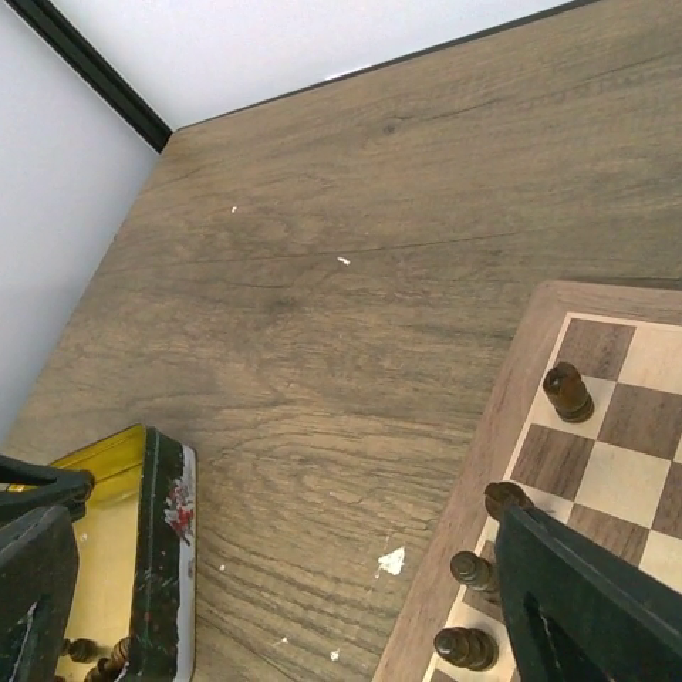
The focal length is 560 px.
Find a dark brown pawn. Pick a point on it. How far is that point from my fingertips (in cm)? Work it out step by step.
Where the fingertips would meet: at (284, 541), depth ~ 9.5 cm
Dark brown pawn: at (498, 493), depth ~ 21.7 cm
Forward = object depth - fingertip depth = 21.7 - 9.5 = 12.2 cm
Right of the fingertips ~ 8.6 cm
Down from the fingertips ~ 2.6 cm
Total distance = sqrt(forward**2 + right**2 + down**2) = sqrt(12.2**2 + 8.6**2 + 2.6**2) = 15.2 cm
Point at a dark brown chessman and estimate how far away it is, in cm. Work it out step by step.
Position in the image: (564, 387)
Edge pixels: (552, 402), (584, 383)
Size in the image = sqrt((584 - 552)**2 + (402 - 383)**2) = 37 px
True size ~ 1.6 cm
Distance from the camera = focal length * true size / size in the image = 560 * 1.6 / 37 = 24.2 cm
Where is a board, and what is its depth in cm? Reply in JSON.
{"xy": [637, 476], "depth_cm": 23.8}
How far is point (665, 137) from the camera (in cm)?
33.7
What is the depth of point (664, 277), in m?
0.297
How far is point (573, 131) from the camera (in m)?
0.380
